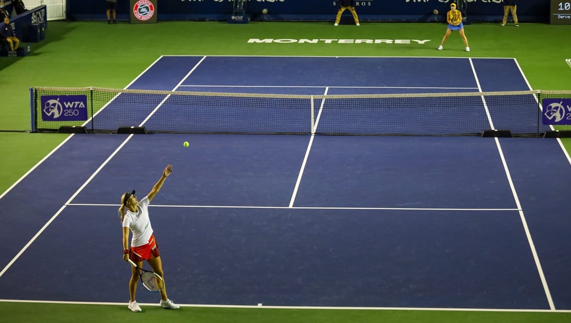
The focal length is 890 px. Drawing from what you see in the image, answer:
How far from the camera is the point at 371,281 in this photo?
560 inches

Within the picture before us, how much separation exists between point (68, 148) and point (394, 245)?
31.2 feet

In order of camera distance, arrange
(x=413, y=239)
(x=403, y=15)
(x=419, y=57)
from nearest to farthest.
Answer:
(x=413, y=239)
(x=419, y=57)
(x=403, y=15)

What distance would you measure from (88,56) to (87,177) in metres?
13.4

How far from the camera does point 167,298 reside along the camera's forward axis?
43.2 feet

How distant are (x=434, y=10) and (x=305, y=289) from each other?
25689 mm

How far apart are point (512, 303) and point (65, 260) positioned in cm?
739

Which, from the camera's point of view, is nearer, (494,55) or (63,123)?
(63,123)

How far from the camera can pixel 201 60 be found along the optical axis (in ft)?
103

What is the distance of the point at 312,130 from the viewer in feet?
74.8

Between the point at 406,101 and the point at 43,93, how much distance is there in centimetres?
1045

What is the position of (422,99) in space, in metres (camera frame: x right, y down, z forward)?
(3.90, -1.77, 25.45)

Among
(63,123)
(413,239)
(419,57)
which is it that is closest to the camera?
(413,239)

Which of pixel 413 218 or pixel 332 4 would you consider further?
pixel 332 4

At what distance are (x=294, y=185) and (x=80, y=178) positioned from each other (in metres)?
4.68

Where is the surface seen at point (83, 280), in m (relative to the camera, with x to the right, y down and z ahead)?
(-3.26, 1.92, 14.38)

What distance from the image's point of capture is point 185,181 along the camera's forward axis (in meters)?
19.2

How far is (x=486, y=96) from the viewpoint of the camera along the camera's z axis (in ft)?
83.7

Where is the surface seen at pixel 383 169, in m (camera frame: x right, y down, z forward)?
(2.19, 0.18, 19.86)

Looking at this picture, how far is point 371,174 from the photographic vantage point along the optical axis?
19.6 metres

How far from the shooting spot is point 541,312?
13000mm

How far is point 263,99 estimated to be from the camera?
1016 inches

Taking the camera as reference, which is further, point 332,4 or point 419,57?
point 332,4
